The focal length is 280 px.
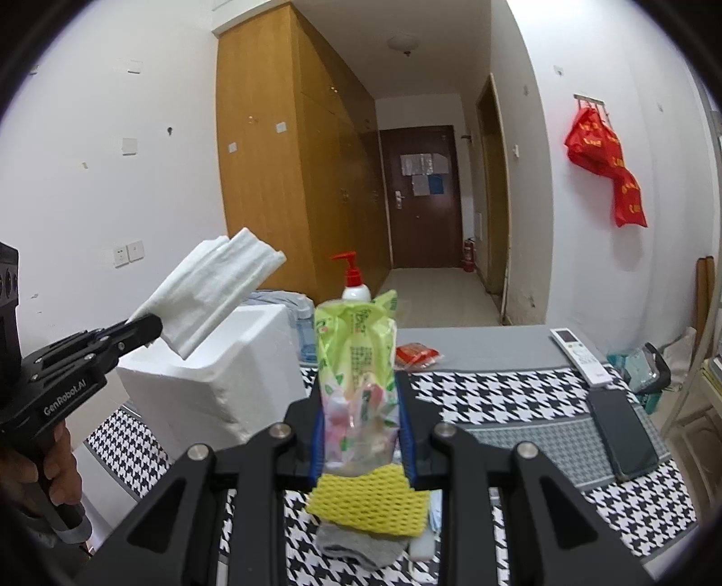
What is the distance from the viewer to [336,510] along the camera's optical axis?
20.1cm

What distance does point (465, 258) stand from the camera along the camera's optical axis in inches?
138.28

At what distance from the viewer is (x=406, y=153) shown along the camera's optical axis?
3341 mm

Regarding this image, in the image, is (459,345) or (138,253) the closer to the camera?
(459,345)

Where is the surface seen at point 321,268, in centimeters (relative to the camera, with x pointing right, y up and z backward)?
(-23.8, 23.2, -165.2)

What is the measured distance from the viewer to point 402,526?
0.581 feet

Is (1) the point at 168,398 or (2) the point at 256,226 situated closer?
(1) the point at 168,398

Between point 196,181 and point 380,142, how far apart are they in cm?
287.7

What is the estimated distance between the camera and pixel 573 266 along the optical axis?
1.055 m

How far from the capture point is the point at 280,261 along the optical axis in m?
0.219

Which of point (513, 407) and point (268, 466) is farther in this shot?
point (513, 407)

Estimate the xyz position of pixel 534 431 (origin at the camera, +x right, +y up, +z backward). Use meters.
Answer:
(0.222, -0.159, -0.277)

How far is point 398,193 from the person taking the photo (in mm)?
3589

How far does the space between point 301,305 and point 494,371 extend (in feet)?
4.021

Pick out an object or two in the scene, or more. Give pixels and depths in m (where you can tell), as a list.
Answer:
- box [217, 388]: 0.199 m
- red-pump bottle [354, 282]: 0.429 m
- yellow mesh sponge [366, 501]
- black-and-white houndstooth cloth [519, 397]: 0.342 m
- red packet [418, 354]: 0.447 m
- dark phone [623, 442]

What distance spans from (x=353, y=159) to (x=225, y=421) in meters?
2.483

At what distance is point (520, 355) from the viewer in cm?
43.6

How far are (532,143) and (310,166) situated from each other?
1.262m
